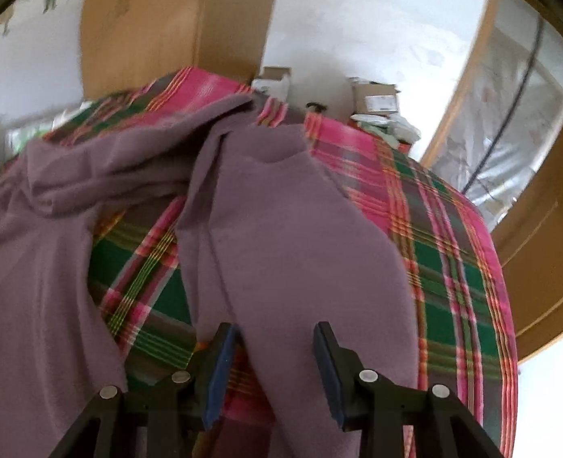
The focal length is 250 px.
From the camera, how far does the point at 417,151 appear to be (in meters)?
1.12

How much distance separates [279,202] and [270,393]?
0.14 m

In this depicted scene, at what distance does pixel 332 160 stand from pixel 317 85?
100.6 cm

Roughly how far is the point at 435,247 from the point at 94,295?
1.133 ft

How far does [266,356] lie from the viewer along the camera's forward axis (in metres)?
0.12

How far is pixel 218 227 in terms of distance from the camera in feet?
0.61

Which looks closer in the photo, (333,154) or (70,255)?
(70,255)

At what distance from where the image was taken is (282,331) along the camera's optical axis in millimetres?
135

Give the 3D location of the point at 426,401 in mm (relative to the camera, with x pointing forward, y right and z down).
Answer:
(59, 50, 56)

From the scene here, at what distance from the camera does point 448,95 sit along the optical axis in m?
0.87

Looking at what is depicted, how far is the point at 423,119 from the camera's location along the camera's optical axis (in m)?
1.00

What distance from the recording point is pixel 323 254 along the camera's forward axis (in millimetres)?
177

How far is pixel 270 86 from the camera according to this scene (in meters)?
1.09

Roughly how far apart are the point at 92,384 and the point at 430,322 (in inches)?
10.40

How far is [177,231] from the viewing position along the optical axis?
18.4 centimetres

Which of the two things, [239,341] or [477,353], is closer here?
[239,341]

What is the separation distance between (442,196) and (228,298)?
394 mm

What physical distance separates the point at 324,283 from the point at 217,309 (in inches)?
2.80

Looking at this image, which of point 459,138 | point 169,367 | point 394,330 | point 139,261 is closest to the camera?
point 169,367

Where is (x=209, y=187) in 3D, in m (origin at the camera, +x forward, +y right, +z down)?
(0.201, -0.059, -0.036)

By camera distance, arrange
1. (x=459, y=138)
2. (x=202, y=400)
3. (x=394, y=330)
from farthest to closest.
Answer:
(x=459, y=138), (x=394, y=330), (x=202, y=400)

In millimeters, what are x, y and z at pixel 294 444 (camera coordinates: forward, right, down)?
(92, 8, 108)

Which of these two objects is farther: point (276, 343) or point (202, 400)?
point (276, 343)
